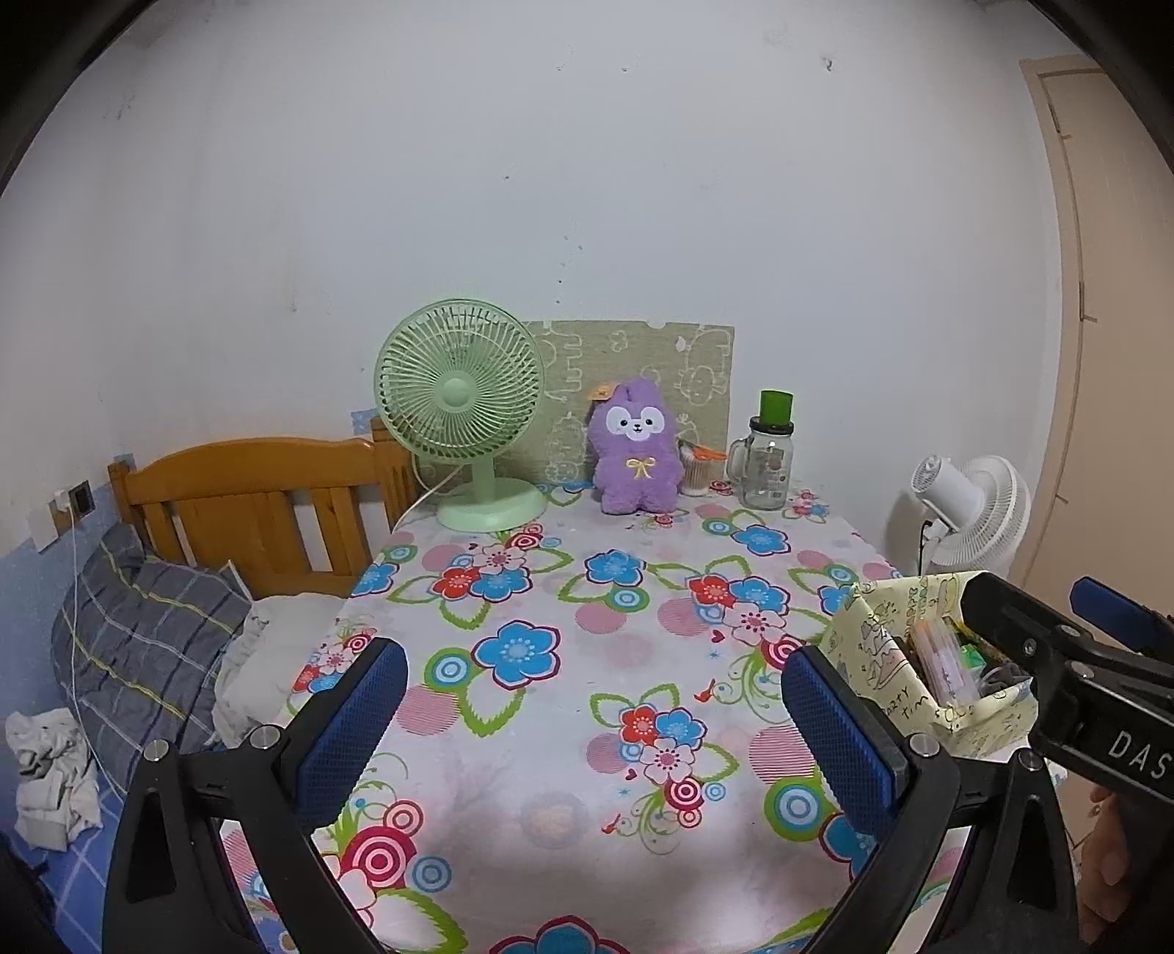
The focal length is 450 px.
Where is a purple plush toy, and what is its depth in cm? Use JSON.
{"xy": [635, 448], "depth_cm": 66.6}
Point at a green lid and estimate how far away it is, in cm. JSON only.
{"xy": [775, 406], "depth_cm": 63.3}
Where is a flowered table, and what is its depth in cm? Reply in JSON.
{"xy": [602, 646], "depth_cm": 41.7}
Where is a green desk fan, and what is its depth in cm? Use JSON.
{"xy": [470, 412], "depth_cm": 52.2}
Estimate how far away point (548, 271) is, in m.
0.656
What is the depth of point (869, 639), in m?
0.282
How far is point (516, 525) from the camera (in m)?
0.650
